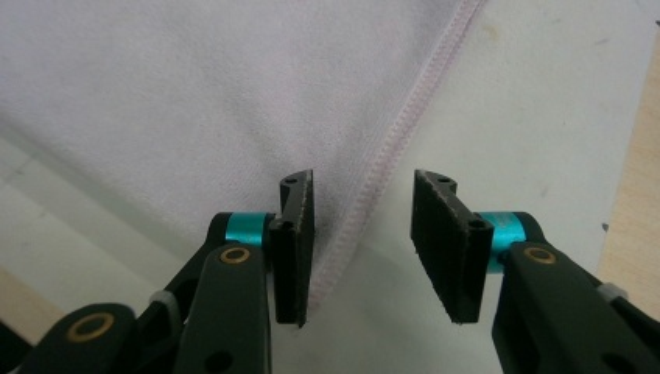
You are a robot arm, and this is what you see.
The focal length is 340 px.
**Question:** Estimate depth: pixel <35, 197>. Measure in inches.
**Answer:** Looks like 5 inches.

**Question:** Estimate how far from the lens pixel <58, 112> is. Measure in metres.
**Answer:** Depth: 0.14 metres.

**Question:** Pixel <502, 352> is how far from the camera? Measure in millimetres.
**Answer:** The depth is 68 millimetres.

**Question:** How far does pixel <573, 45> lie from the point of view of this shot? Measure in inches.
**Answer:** Looks like 6 inches.

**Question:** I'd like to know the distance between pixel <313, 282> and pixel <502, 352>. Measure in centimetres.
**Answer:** About 6 centimetres, straight-line.

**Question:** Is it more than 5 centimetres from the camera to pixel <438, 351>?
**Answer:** yep

